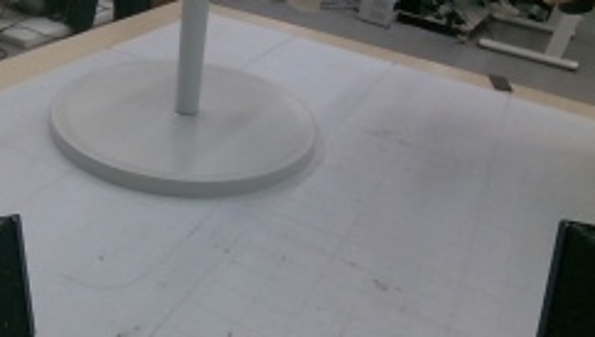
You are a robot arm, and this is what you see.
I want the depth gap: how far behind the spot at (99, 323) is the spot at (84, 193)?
9 cm.
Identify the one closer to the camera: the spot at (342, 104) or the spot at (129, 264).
The spot at (129, 264).
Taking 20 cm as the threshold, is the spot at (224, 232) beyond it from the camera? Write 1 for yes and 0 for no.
1
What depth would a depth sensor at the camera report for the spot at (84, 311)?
25 cm.
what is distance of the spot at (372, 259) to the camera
33 cm.
